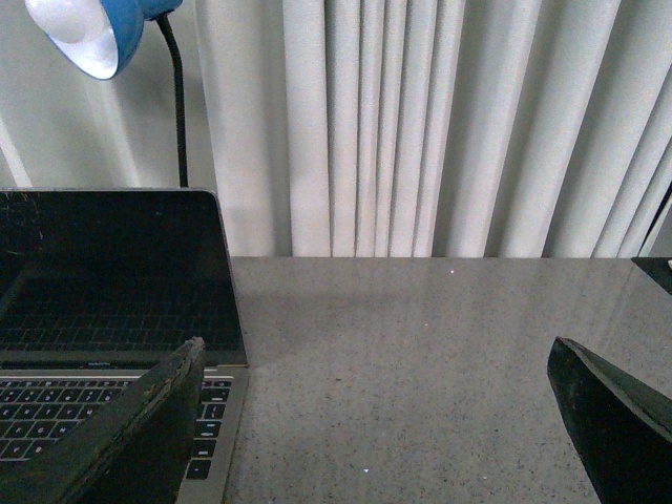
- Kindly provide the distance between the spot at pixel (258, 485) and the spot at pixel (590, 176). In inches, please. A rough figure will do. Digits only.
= 23
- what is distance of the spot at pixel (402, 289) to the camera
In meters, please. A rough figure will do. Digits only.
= 0.57
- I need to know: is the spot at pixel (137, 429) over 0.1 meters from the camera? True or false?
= false
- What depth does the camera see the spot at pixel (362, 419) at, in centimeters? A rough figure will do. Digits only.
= 39
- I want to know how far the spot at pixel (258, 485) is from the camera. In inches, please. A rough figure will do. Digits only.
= 13
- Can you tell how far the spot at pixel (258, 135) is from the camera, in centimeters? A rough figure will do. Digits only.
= 55
